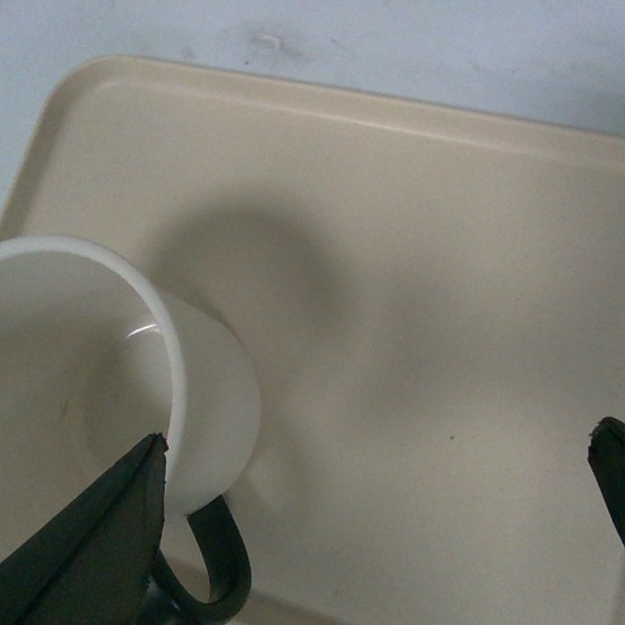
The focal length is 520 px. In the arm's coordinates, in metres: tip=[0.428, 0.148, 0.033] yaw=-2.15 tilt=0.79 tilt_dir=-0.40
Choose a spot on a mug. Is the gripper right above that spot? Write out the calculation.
Mug: pixel (51, 394)
Where the gripper would land: (380, 444)
Gap right in the image ~ -0.135 m
Gap up in the image ~ 0.018 m
Image right, in the arm's axes = (cos(yaw), sin(yaw)) = (cos(-2.15), sin(-2.15)) = (-0.547, -0.837)
Image up, in the arm's axes = (-sin(yaw), cos(yaw)) = (0.837, -0.547)
Move = gap right * image right + gap up * image up = -0.135 * (-0.547, -0.837) + 0.018 * (0.837, -0.547) = (0.089, 0.103) m
New position = tip + move = (0.428, 0.148) + (0.089, 0.103) = (0.517, 0.251) m
Distance to move = sqrt(0.089**2 + 0.103**2) = 0.136 m
Lined up (within 0.02 m)? 0.136 >= 0.02, so no
